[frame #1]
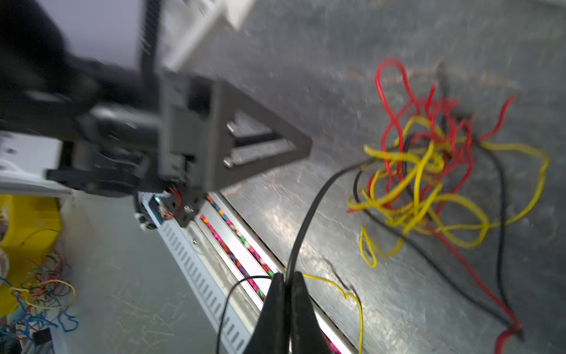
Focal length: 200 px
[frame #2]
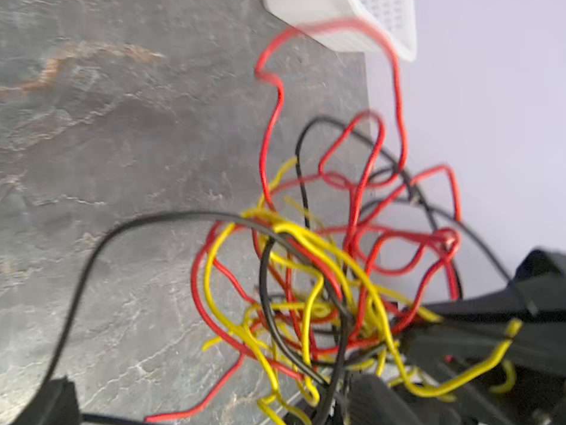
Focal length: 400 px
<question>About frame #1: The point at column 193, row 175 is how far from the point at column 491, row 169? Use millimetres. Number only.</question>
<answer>267</answer>
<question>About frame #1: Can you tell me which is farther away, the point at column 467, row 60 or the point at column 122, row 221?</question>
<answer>point at column 122, row 221</answer>
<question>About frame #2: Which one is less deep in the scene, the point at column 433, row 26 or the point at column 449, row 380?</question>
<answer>point at column 449, row 380</answer>
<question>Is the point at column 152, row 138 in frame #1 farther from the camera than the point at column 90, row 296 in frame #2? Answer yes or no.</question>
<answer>no</answer>
